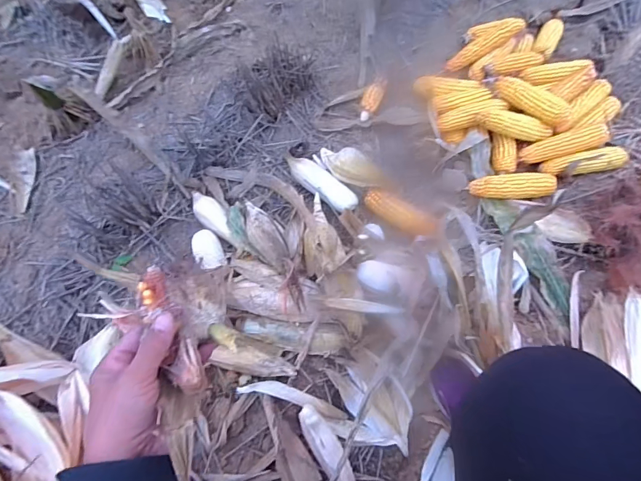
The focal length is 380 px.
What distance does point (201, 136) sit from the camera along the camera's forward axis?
2.756ft

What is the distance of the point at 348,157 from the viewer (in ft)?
2.62

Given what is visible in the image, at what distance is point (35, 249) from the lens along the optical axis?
76.1 cm

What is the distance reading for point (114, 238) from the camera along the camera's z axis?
766 mm

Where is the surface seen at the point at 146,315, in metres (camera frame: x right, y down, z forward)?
(-0.150, 0.064, 0.324)

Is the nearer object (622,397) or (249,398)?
(622,397)

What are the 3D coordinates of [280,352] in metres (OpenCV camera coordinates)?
(-0.077, 0.213, 0.720)

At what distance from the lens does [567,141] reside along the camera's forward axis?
84.8 cm

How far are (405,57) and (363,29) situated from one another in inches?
5.17

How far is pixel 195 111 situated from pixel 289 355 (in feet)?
1.89

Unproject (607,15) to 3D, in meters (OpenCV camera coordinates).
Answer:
(0.784, -0.614, 1.031)

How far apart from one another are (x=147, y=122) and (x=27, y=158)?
285 millimetres

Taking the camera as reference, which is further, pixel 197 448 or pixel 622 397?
pixel 197 448

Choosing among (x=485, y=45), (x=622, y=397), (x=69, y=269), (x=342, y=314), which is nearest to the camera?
(x=622, y=397)

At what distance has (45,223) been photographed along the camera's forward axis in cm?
78.4

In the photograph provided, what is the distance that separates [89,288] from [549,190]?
0.99 metres

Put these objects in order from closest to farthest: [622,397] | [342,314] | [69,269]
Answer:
[622,397] → [342,314] → [69,269]

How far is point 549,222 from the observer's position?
78.8 cm

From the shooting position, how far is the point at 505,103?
34.42 inches

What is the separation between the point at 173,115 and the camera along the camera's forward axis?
85.8 cm

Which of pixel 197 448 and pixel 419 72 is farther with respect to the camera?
pixel 419 72

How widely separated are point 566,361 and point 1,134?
1174mm

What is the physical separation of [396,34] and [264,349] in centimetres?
87.2
